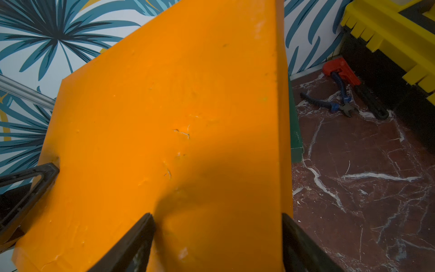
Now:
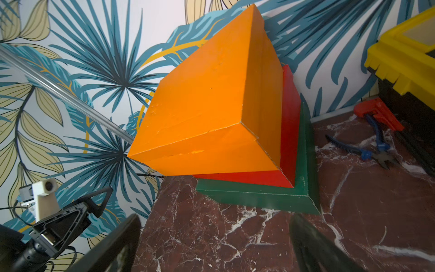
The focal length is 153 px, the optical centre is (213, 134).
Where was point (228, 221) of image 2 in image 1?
hidden
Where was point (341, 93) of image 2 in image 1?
[313, 52]
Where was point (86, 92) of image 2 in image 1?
out of view
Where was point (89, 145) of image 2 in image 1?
[11, 130]
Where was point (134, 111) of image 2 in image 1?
hidden
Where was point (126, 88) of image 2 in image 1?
[59, 42]
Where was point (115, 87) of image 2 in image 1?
[40, 39]
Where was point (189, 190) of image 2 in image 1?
hidden
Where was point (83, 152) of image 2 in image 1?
[3, 140]
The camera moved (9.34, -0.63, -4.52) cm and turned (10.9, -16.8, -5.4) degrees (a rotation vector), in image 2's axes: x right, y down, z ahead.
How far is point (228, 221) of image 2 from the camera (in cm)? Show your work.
Match in image 1: hidden, so can't triangulate
Depth by eye ≈ 50.6 cm
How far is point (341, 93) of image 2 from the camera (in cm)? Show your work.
Match in image 1: (313, 52)
Lens distortion: small, but non-square pixels can throw off triangulation
Depth by eye ≈ 46.8 cm
